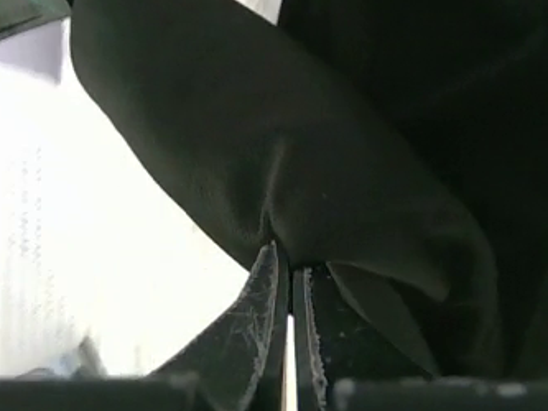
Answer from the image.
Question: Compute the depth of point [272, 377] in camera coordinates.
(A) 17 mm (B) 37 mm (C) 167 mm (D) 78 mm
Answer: (D) 78 mm

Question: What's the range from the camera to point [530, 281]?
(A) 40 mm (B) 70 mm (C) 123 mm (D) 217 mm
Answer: (D) 217 mm

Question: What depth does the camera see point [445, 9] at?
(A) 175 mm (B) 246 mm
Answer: (B) 246 mm

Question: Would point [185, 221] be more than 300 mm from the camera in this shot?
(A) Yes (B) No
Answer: (A) Yes

